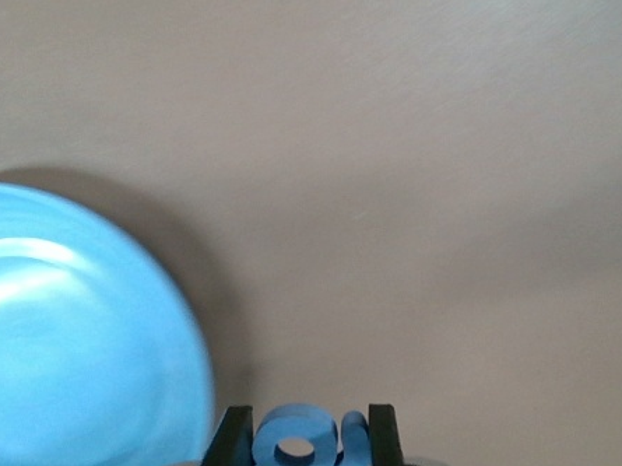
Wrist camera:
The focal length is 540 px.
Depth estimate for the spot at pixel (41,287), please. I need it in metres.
approximately 0.278 metres
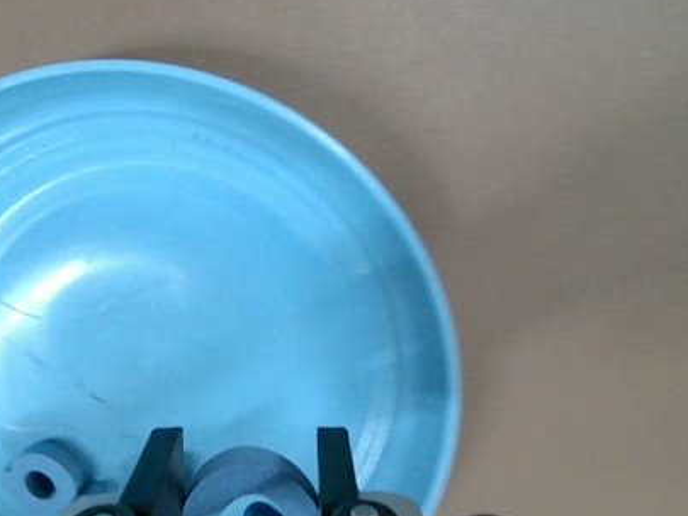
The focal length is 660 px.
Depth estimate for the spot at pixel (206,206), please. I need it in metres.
approximately 0.205 metres
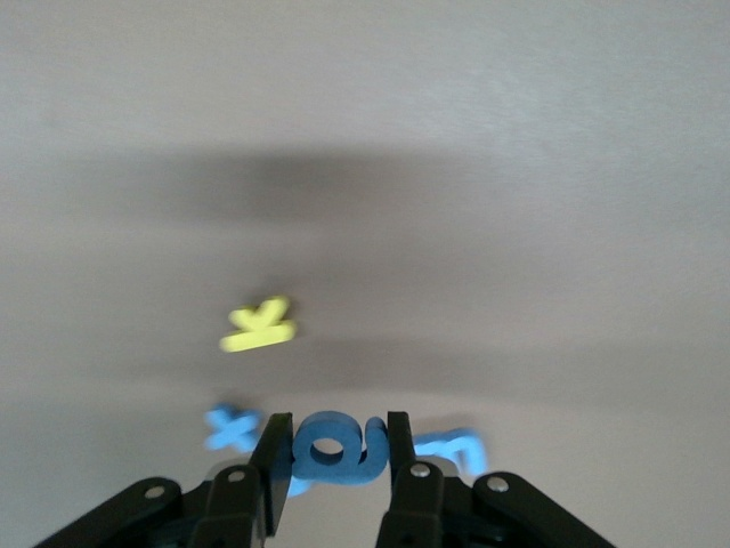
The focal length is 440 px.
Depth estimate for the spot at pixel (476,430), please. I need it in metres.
approximately 0.227 metres
